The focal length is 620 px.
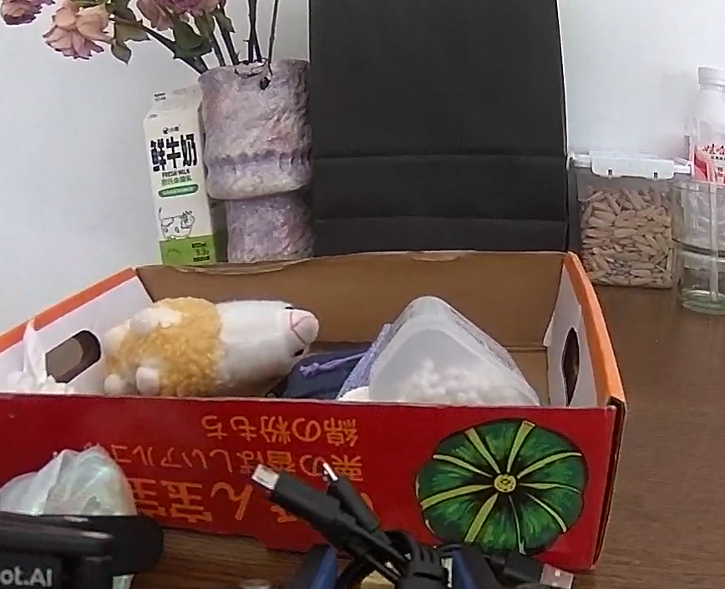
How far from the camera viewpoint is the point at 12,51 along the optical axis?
2.847 ft

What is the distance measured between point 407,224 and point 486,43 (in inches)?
7.69

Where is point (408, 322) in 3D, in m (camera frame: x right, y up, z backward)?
(0.018, -0.011, -0.248)

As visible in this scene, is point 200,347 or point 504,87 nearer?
point 200,347

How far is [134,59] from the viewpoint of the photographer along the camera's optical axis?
2.615 feet

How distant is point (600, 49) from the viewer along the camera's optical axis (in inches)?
23.61

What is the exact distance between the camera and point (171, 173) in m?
0.708

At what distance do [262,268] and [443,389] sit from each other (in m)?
0.248

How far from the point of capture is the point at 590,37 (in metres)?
0.599

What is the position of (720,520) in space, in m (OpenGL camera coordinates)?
(0.153, -0.090, -0.220)

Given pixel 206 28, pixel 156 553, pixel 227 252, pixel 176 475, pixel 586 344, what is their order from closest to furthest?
pixel 156 553 → pixel 176 475 → pixel 586 344 → pixel 206 28 → pixel 227 252

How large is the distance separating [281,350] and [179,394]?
2.63 inches

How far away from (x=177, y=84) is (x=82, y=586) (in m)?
0.781

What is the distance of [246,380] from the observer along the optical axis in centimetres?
35.4

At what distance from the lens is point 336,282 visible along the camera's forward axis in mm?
431

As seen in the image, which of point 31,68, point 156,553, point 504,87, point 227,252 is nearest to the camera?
point 156,553

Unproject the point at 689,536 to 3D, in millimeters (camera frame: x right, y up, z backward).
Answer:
(134, -94, -214)

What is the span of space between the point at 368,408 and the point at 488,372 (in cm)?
5.1

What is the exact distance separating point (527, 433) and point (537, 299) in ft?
0.736

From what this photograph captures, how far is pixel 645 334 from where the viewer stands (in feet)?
1.433

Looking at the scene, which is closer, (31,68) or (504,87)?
(504,87)

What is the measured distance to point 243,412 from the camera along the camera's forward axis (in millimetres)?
211

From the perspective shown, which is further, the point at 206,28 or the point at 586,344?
the point at 206,28
